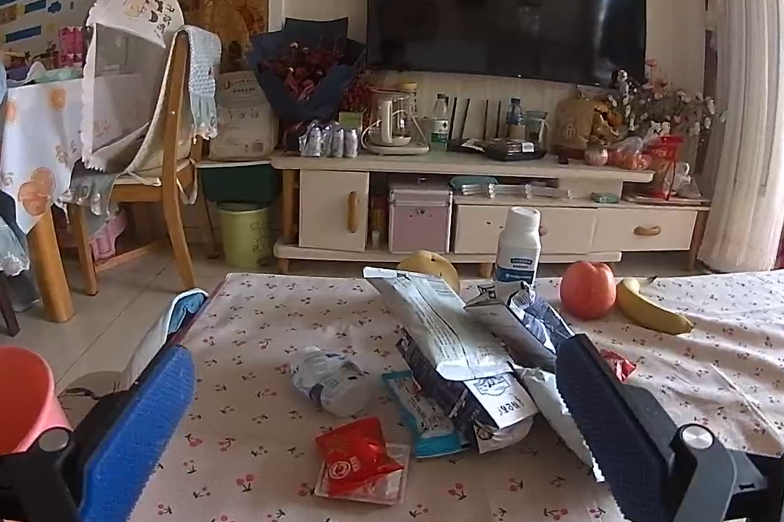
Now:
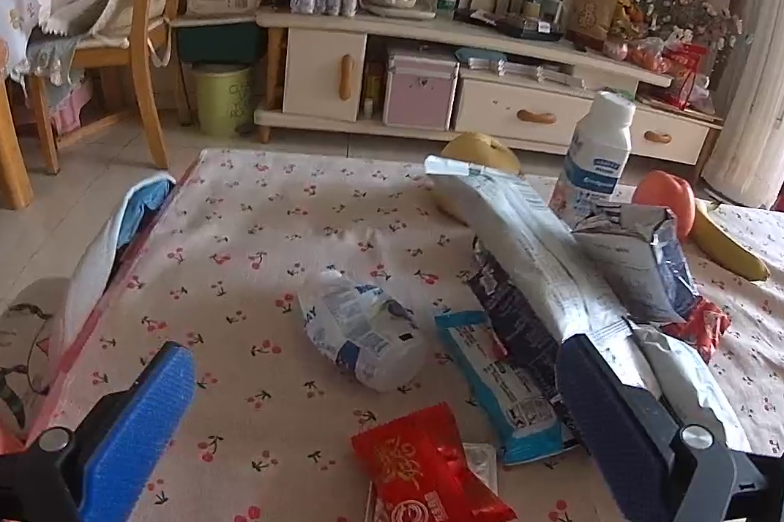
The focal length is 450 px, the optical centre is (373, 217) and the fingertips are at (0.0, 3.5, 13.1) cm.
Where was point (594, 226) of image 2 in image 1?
[478, 301]
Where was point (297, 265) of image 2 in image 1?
[292, 346]
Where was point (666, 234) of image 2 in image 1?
[522, 299]
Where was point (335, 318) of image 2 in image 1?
[311, 372]
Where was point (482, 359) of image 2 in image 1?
[407, 395]
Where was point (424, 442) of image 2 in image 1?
[356, 434]
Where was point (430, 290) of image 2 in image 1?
[382, 360]
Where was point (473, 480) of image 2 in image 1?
[387, 457]
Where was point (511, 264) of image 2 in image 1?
[409, 326]
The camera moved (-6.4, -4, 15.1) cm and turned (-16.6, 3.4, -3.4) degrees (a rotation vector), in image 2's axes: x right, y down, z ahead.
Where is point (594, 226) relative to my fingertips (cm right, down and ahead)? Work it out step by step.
In image 1: (478, 301)
Lens distortion: too large to triangulate
Depth by eye ≈ 24.4 cm
Right of the camera ≈ 13.1 cm
Down from the camera ≈ 0.5 cm
Offset = (right, down, depth) - fingertips = (13.1, 0.5, 24.4) - (0.0, 3.5, 13.1) = (13.1, -3.0, 11.3) cm
Between the fingers? no
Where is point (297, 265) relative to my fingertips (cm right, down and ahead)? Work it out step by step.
In image 1: (292, 346)
Lens distortion: too large to triangulate
Depth by eye ≈ 33.0 cm
Right of the camera = (x - centre x) · depth / focal length = (297 - 373) · 33.0 / 450 = -5.6 cm
Down from the camera = (y - centre y) · depth / focal length = (265 - 217) · 33.0 / 450 = 3.5 cm
Offset = (right, down, depth) - fingertips = (-5.6, 3.5, 33.0) - (0.0, 3.5, 13.1) = (-5.6, 0.0, 19.9) cm
Between the fingers? no
